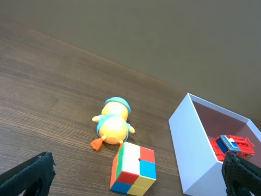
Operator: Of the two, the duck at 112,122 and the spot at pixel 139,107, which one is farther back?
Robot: the spot at pixel 139,107
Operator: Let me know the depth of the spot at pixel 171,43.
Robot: 56.7 cm
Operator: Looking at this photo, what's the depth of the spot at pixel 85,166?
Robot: 26.2 cm
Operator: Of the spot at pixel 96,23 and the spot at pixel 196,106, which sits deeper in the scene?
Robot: the spot at pixel 96,23
